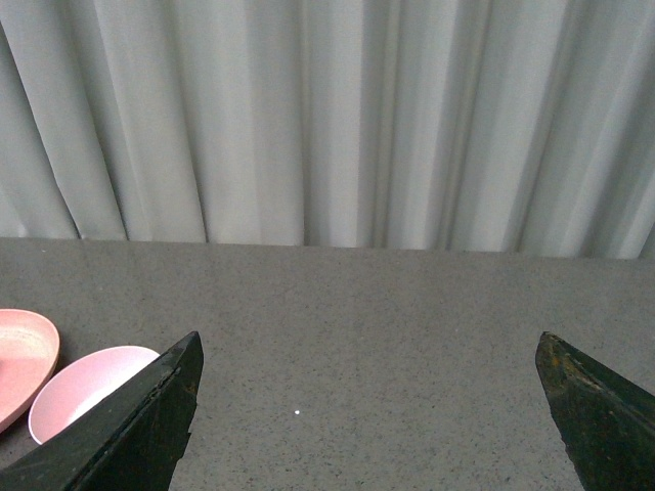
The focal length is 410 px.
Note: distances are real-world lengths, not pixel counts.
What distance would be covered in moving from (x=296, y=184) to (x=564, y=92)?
0.434 m

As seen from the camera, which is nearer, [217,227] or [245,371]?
[245,371]

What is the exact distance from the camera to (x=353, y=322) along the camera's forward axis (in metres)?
0.536

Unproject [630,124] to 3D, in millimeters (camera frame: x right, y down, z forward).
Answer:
(449, -187, 599)

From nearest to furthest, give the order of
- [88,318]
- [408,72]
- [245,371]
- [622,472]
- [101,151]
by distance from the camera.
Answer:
1. [622,472]
2. [245,371]
3. [88,318]
4. [408,72]
5. [101,151]

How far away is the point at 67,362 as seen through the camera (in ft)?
1.568

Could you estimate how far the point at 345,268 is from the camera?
648mm

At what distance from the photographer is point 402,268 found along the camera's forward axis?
0.651 metres

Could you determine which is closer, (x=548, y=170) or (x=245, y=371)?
(x=245, y=371)

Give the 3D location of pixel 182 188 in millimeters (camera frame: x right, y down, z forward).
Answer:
(-234, -100, 655)

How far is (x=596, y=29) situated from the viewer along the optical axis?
559 mm

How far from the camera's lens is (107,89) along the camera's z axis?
0.588 metres

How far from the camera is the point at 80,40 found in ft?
1.855

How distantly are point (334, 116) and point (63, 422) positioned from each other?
505 millimetres

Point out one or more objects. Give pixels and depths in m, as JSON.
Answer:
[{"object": "bowl", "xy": [77, 394], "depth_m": 0.409}]

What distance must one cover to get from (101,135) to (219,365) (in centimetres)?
42.1

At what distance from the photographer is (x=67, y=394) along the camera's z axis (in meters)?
0.401

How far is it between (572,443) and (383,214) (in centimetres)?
65.0
